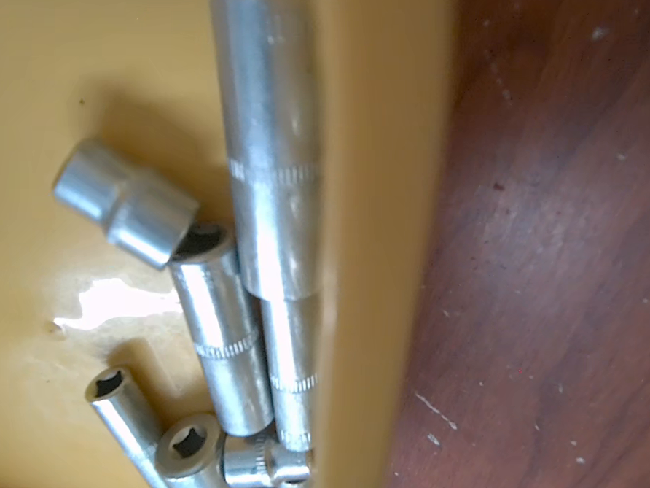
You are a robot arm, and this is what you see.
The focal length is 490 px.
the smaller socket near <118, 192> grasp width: 15 mm
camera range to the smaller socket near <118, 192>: 101 mm
